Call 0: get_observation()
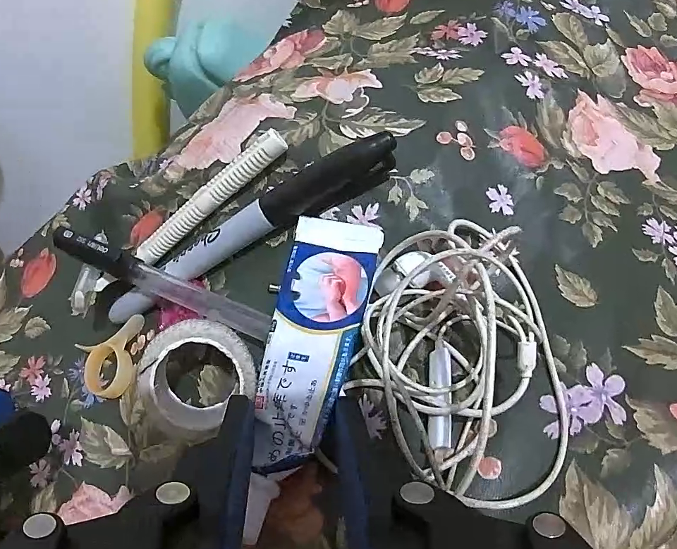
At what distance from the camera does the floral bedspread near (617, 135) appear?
15.6 cm
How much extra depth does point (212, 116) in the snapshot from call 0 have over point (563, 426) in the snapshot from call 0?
10.1 cm
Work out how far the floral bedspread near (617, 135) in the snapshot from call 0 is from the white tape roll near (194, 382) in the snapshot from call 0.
20.2 cm
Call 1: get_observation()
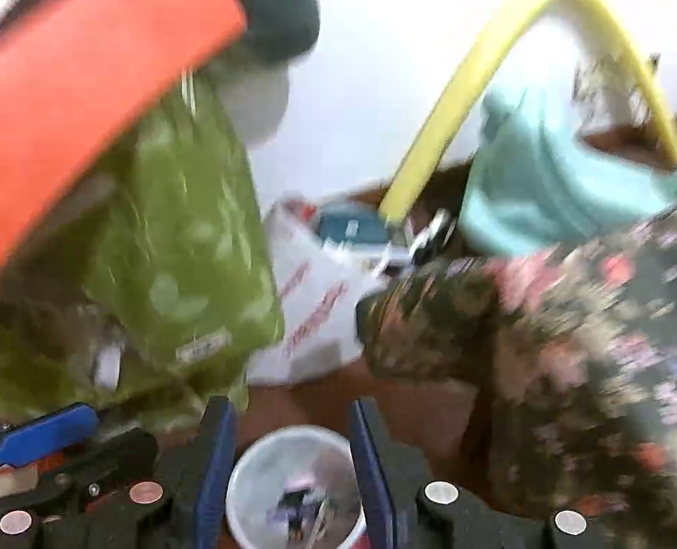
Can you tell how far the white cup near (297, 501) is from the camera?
61.0 cm
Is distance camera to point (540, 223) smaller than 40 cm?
No
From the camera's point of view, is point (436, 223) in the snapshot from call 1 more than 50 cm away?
Yes
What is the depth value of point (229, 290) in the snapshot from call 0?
15.0 cm
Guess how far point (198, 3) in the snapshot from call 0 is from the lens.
65.4 cm
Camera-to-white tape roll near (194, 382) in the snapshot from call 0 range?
14.5 cm
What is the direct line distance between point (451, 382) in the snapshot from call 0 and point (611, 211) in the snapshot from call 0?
9.3 cm
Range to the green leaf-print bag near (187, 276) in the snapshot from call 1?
35.7 cm
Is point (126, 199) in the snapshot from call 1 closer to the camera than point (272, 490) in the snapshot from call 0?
No
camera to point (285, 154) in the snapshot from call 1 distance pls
83.0 cm
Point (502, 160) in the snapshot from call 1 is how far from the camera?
70.8 cm
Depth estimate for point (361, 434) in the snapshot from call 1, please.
10.0 cm
